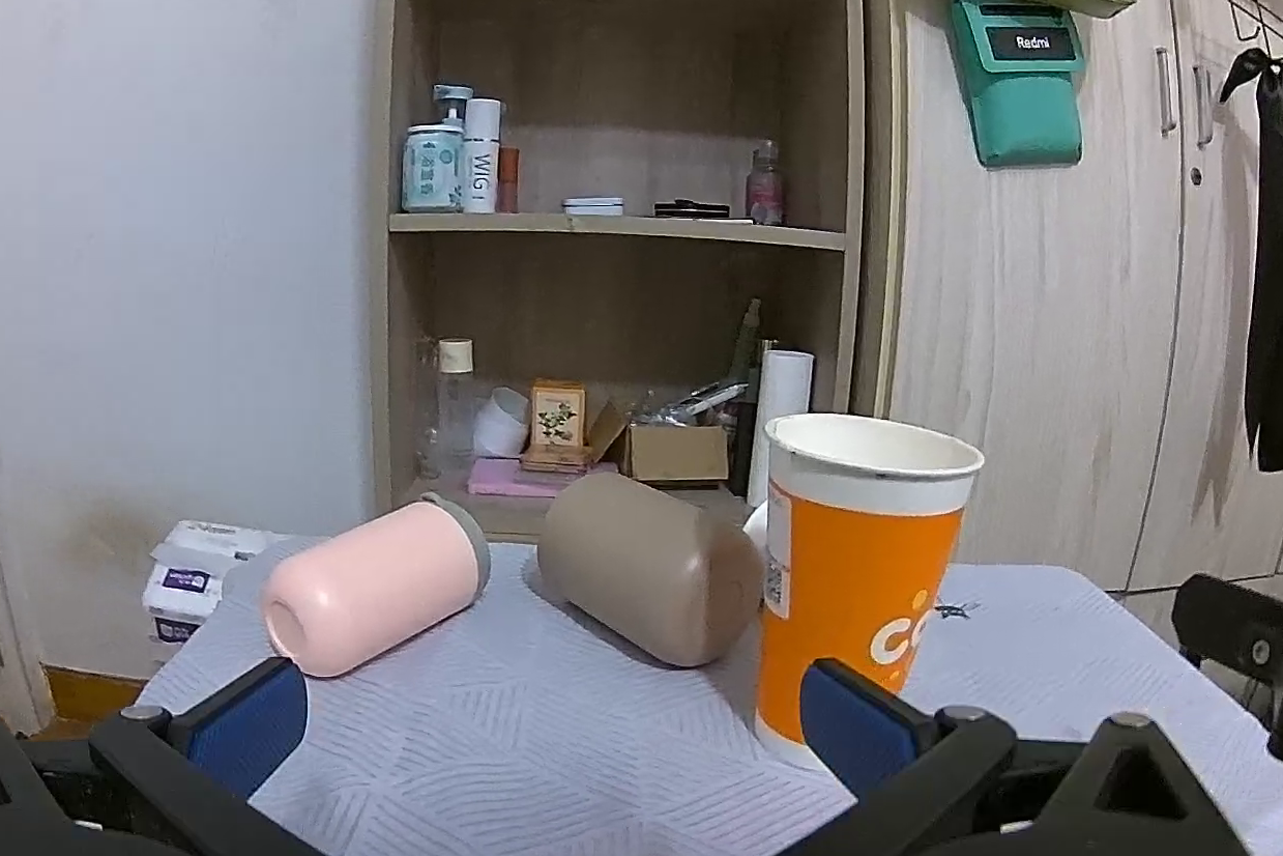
Measured point to point, the pink tumbler seen at (337, 604) and the cup seen at (503, 417) are 66 centimeters apart.
To grasp the pink tumbler seen at (337, 604), the gripper must open about 6 centimeters.
In camera coordinates, the pink tumbler seen at (337, 604) has a depth of 34 centimeters.
